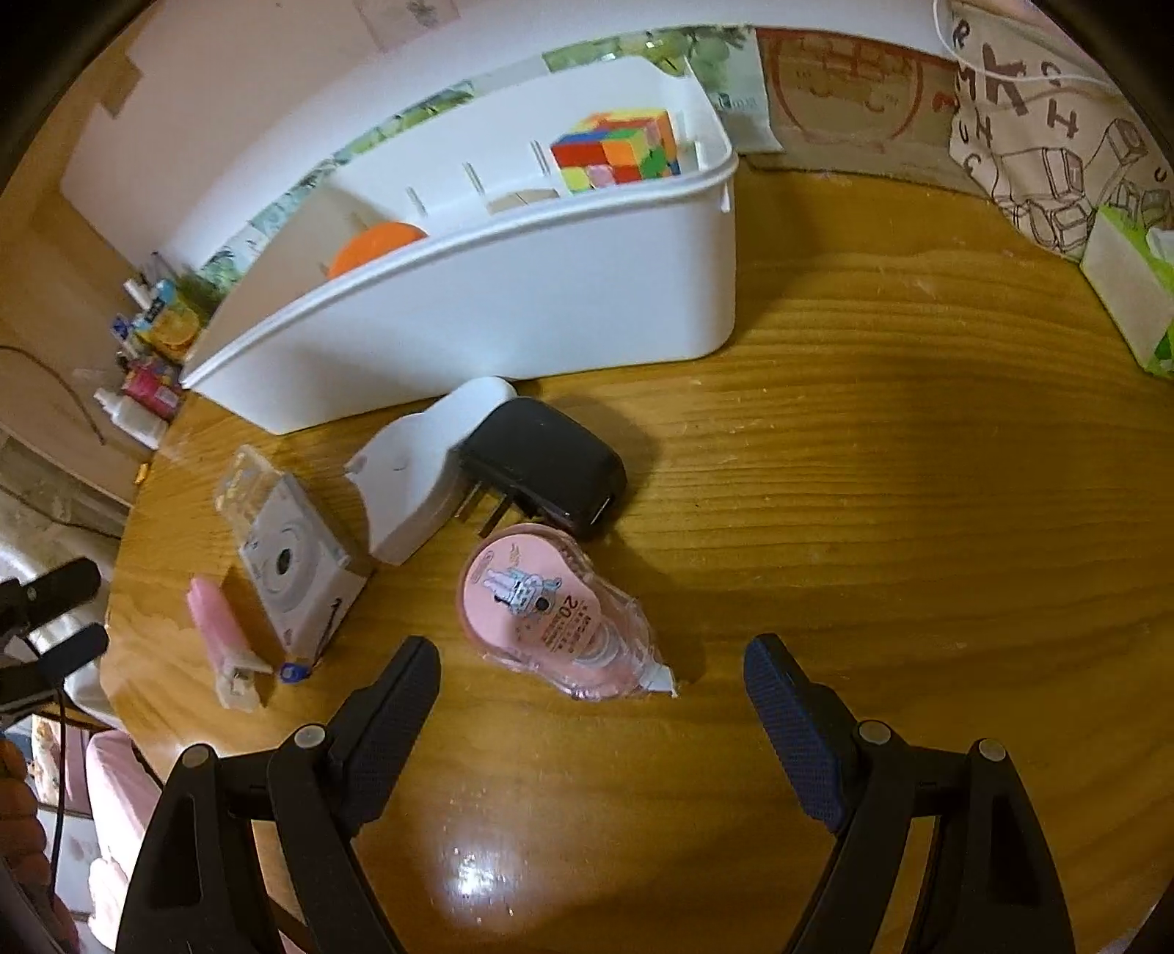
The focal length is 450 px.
the tape dispenser - width	3.8 cm
the bin at (514, 293)–the charger at (547, 463) distance	6.1 cm
